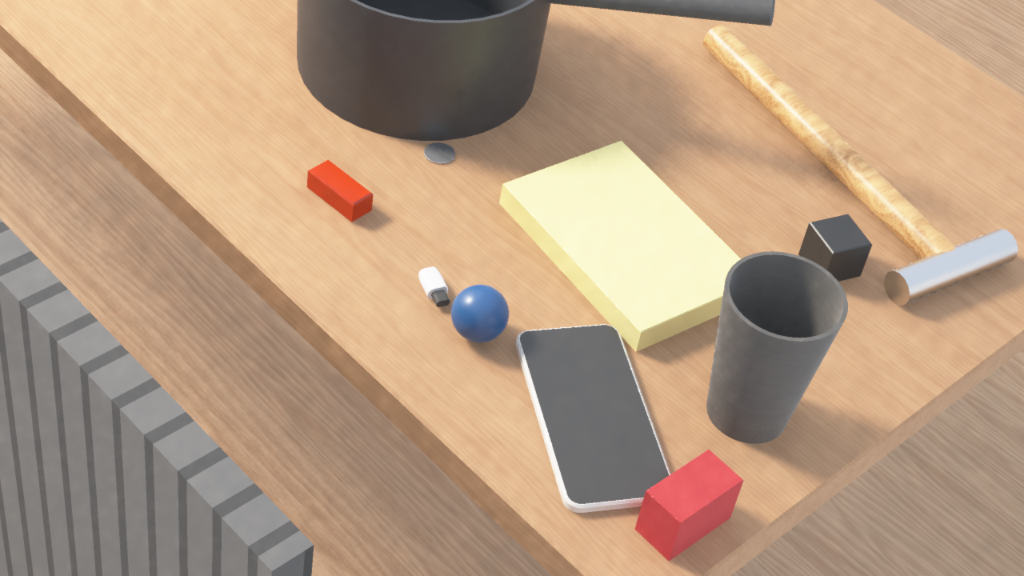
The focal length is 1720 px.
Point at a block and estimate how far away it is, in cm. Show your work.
Position in the image: (688, 505)
Opposite edges: (642, 536), (734, 472)
Apparent size = √((734 - 642)² + (536 - 472)²) = 112 px
Real size ≈ 7.0 cm
Depth = focal length × real size / apparent size = 1720 × 7.0 / 112 = 107.5 cm
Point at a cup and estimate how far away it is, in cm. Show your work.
Position in the image: (762, 359)
Opposite edges: (714, 425), (807, 259)
Apparent size = √((807 - 714)² + (425 - 259)²) = 190 px
Real size ≈ 12.9 cm
Depth = focal length × real size / apparent size = 1720 × 12.9 / 190 = 116.8 cm
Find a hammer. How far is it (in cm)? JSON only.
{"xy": [866, 184], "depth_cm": 132.5}
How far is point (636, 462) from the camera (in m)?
1.117
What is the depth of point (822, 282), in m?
1.115
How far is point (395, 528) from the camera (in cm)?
213.9
